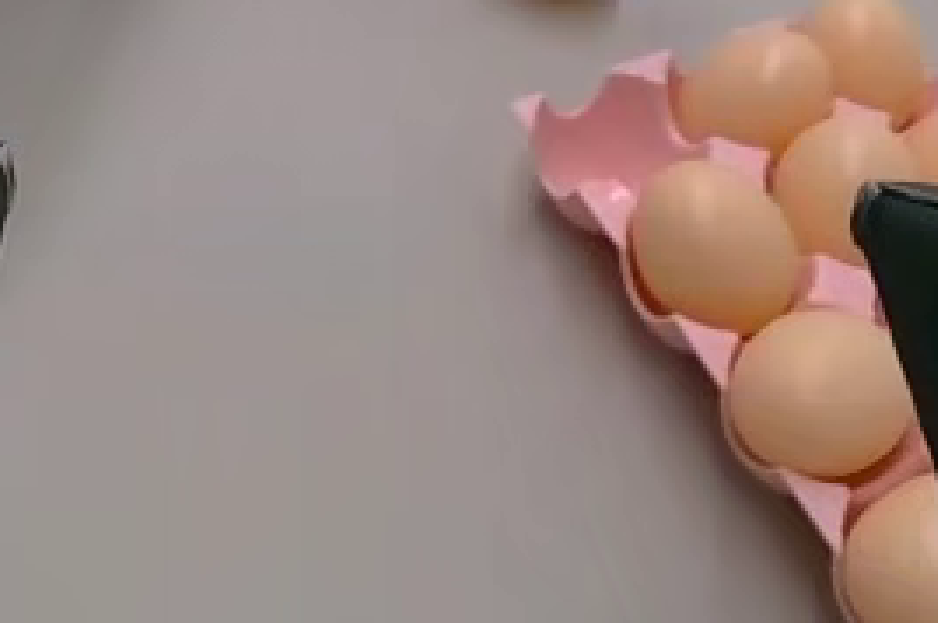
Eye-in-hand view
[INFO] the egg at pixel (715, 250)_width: 1.7 inches
